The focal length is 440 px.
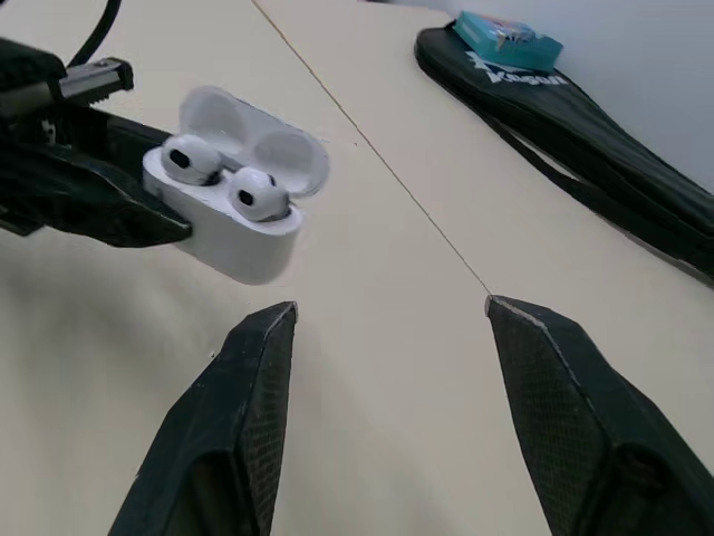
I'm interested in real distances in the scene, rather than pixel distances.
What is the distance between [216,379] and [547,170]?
506mm

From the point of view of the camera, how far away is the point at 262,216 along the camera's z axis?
13.2 centimetres

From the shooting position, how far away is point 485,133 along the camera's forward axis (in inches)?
20.75

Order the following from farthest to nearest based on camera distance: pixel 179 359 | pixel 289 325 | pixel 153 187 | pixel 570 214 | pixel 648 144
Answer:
pixel 648 144
pixel 570 214
pixel 179 359
pixel 153 187
pixel 289 325

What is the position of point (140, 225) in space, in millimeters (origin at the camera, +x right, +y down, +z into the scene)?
(-69, -14, 137)

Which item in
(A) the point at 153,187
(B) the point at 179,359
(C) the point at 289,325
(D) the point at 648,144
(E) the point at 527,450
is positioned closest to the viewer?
(E) the point at 527,450

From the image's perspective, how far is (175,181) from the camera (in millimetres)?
135

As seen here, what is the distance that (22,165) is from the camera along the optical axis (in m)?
0.137

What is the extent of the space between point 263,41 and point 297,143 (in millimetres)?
477

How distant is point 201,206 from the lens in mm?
133

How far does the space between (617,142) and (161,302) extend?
52.4 centimetres

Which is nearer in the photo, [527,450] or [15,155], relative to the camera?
[527,450]

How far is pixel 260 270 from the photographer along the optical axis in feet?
0.475

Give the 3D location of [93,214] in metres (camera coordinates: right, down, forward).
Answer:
(-0.083, -0.017, 0.135)

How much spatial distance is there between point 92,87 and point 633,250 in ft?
1.516

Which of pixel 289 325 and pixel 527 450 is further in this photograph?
pixel 289 325

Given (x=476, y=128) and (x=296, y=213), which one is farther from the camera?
(x=476, y=128)

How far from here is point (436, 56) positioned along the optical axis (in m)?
0.585

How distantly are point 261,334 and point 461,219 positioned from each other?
335mm

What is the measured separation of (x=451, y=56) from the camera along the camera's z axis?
590mm

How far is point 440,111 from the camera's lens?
53.3 centimetres

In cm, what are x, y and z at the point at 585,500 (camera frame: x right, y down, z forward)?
(3.3, 3.3, 6.2)

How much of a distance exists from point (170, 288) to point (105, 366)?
57 mm
